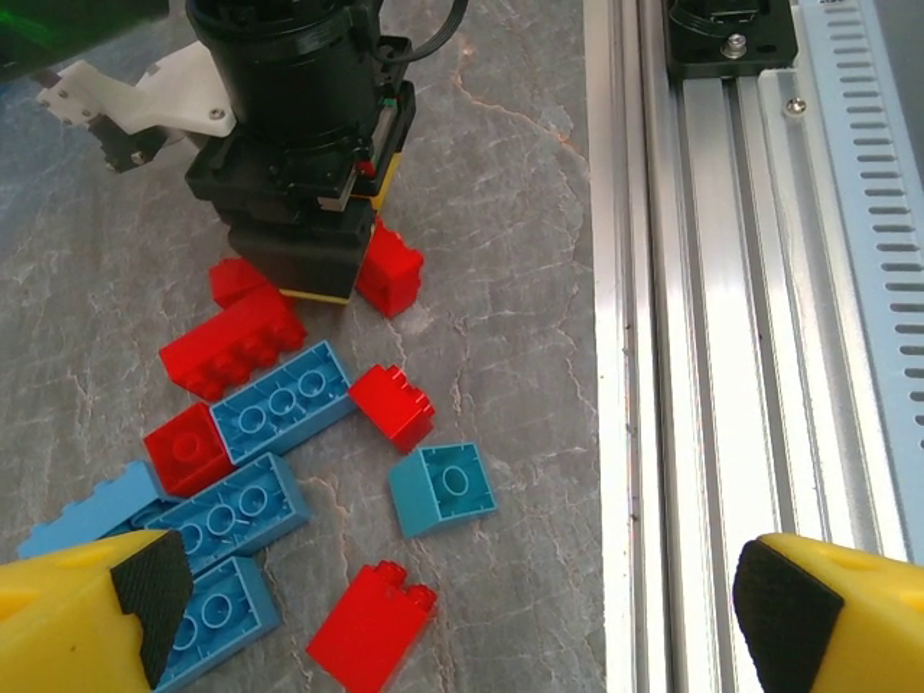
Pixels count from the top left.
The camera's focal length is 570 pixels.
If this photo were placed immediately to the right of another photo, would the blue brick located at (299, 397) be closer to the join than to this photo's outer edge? yes
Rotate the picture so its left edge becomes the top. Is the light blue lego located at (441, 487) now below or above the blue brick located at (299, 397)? below
